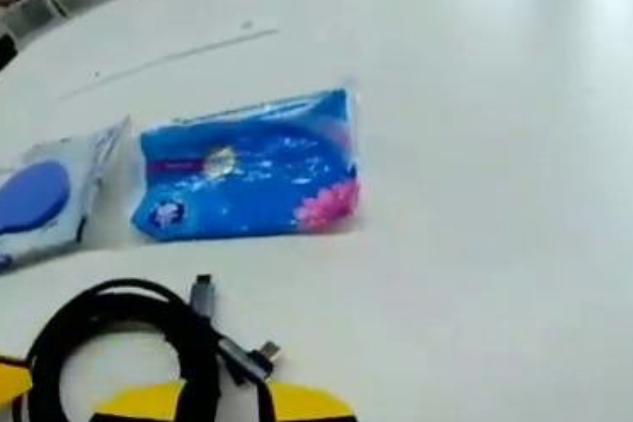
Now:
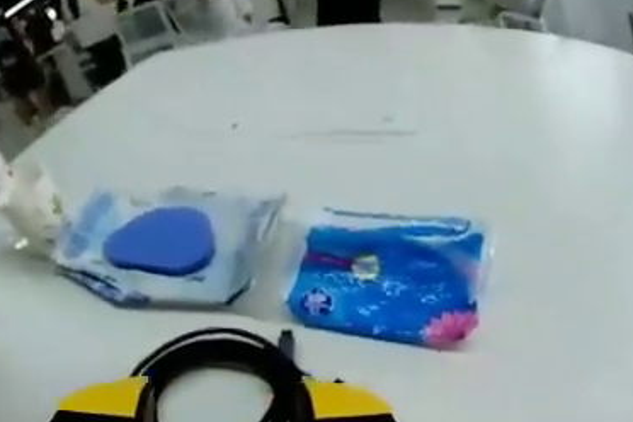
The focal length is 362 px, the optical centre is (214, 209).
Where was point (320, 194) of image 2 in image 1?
[175, 109]
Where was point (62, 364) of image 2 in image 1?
out of view
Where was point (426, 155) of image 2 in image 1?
[289, 46]
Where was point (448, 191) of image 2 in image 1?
[315, 70]
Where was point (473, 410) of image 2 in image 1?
[387, 300]
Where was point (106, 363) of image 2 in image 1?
out of view
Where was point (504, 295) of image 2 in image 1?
[399, 156]
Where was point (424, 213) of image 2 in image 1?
[288, 95]
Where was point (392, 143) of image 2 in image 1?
[252, 45]
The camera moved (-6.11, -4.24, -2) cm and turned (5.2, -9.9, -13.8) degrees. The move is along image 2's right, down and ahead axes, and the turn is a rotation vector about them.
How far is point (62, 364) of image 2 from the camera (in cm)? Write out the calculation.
Match in image 1: out of view, so can't triangulate
Estimated depth: about 24.5 cm
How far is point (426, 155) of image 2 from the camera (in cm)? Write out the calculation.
Match in image 1: (289, 46)
Lens distortion: too large to triangulate
Estimated depth: about 31.7 cm
